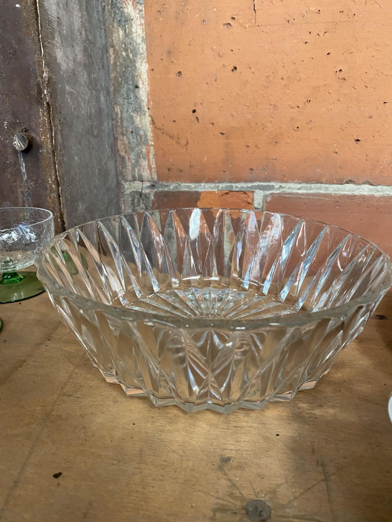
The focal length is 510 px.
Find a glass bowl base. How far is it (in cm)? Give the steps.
Position in the image: (209, 405)
Edge pixels: (104, 378), (311, 388)
Apparent span = √((311 − 104)² + (388 − 378)²) = 207 px
Physical span ≈ 13.0 cm
Distance = focal length × physical span ÷ apparent span = 510 × 13.0 ÷ 207 = 32.0 cm
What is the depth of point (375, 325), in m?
0.414
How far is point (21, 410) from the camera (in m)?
0.324
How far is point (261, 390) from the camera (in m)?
0.310
